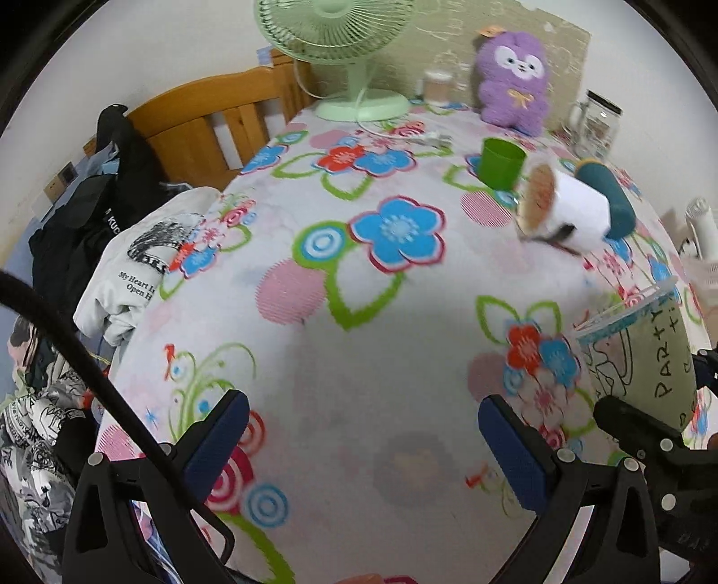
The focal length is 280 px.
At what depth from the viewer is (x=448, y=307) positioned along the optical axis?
191mm

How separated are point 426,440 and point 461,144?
1.222 feet

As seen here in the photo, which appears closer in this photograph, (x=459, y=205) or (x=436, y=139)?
(x=459, y=205)

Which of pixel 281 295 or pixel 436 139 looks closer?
pixel 281 295

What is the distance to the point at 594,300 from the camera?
185 millimetres

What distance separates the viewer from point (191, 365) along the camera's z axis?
0.583 ft

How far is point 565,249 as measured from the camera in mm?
214

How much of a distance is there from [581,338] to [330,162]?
1.068 feet

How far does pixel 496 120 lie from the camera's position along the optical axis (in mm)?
358

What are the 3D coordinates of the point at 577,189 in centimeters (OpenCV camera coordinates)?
(18.2, -10.5, 16.3)

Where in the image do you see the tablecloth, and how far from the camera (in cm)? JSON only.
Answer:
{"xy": [359, 315], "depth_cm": 19.2}

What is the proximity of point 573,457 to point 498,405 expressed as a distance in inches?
1.57

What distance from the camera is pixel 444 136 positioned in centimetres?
29.6

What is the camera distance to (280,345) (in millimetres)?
183

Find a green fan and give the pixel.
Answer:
[355,54]

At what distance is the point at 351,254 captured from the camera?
0.726ft

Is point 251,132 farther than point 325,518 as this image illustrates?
Yes

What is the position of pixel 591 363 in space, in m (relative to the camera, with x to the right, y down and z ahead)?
(0.179, 0.039, 0.158)

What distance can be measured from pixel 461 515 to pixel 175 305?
0.271m
